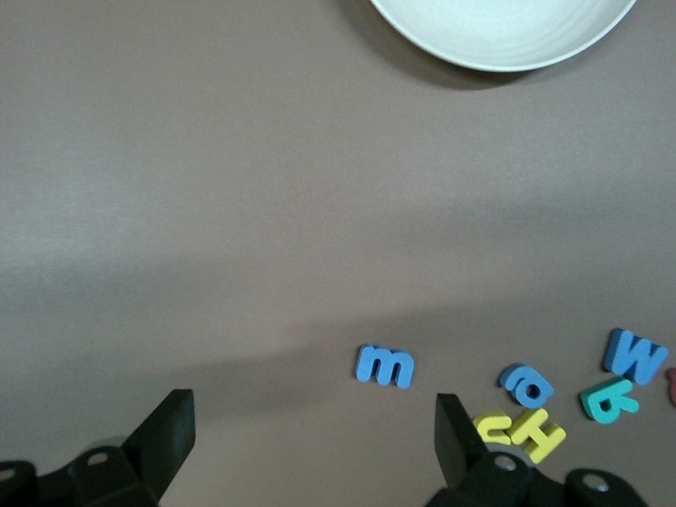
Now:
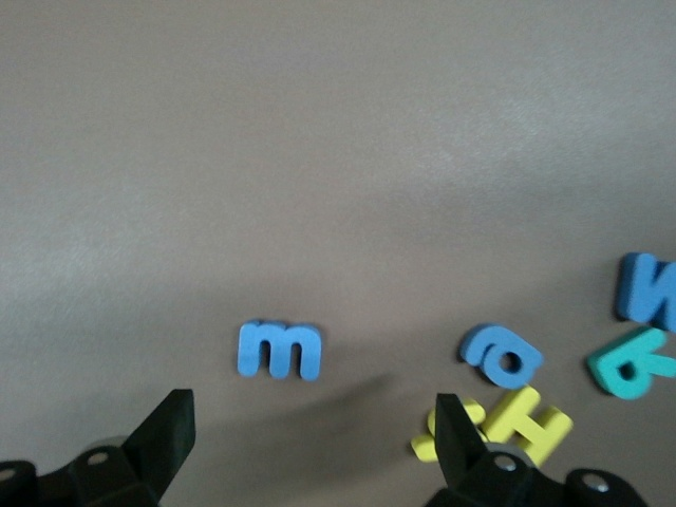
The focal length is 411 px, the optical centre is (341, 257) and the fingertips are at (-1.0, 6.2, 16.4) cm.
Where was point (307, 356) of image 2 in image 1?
[403, 372]
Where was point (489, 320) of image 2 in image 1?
[522, 361]
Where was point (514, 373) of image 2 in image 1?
[534, 398]
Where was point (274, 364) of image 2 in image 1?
[381, 375]
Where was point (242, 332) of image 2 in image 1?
[363, 352]
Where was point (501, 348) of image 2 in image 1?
[528, 381]
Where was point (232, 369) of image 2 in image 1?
[352, 375]
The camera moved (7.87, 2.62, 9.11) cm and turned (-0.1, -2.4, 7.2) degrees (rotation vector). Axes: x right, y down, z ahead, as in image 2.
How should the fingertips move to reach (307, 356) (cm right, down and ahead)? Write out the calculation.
Same point in image 1: (403, 372)
Lens distortion: small
Corrected for the turn = (403, 372) rotated by (0.1, 2.4, -7.2) degrees = (435, 362)
Disparity in x = 435 - 307 = 128 px
Pixels from centre = 435 - 341 = 94 px
Depth = (focal length × move right - pixels from centre × move ahead) / disparity = (411 × 7.87 - 94 × 9.11) / 128 = (3234.57 - 856.34) / 128 = 2378.23 / 128 = 18.6 cm
Right of the camera = (x - centre x) × depth / focal length = (307 - 341) × 18.6 / 411 = -1.5 cm
Down from the camera = (y - centre y) × depth / focal length = (356 - 257) × 18.6 / 411 = 4.5 cm
From the fingertips = (right, down, depth) - fingertips = (-1.5, 4.5, 18.6) - (-1.0, 6.2, 16.4) = (-0.5, -1.7, 2.2) cm
Between the fingers? no
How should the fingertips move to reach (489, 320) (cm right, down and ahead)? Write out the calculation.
Same point in image 1: (522, 361)
Lens distortion: small
Corrected for the turn = (522, 361) rotated by (0.1, 2.4, -7.2) degrees = (555, 337)
Disparity in x = 555 - 489 = 66 px
Pixels from centre = 555 - 341 = 214 px
Depth = (focal length × move right - pixels from centre × move ahead) / disparity = (411 × 7.87 - 214 × 9.11) / 66 = (3234.57 - 1949.54) / 66 = 1285.03 / 66 = 19.5 cm
Right of the camera = (x - centre x) × depth / focal length = (489 - 341) × 19.5 / 411 = 7.0 cm
Down from the camera = (y - centre y) × depth / focal length = (320 - 257) × 19.5 / 411 = 3.0 cm
From the fingertips = (right, down, depth) - fingertips = (7.0, 3.0, 19.5) - (-1.0, 6.2, 16.4) = (8.0, -3.2, 3.1) cm
Between the fingers? no
